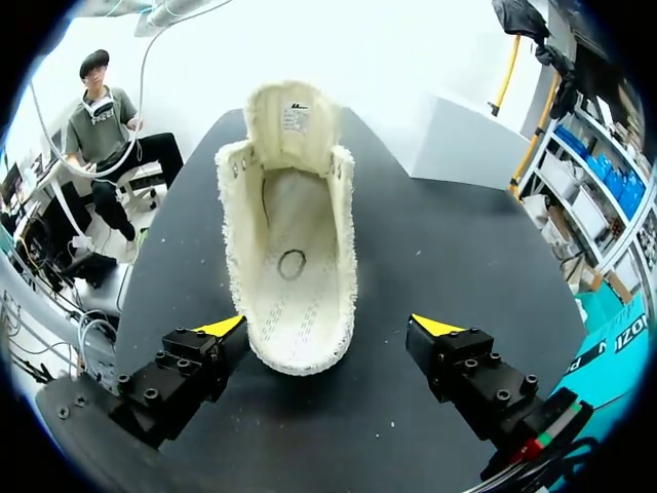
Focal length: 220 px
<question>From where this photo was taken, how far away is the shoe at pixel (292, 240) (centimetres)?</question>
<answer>19.5 cm.</answer>
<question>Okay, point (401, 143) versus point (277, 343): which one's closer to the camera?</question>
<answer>Point (277, 343).</answer>
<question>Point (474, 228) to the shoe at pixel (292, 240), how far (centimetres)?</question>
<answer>25.0 cm.</answer>
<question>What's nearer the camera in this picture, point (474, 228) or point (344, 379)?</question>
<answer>Point (344, 379).</answer>
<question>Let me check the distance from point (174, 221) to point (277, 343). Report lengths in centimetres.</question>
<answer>19.3 cm.</answer>
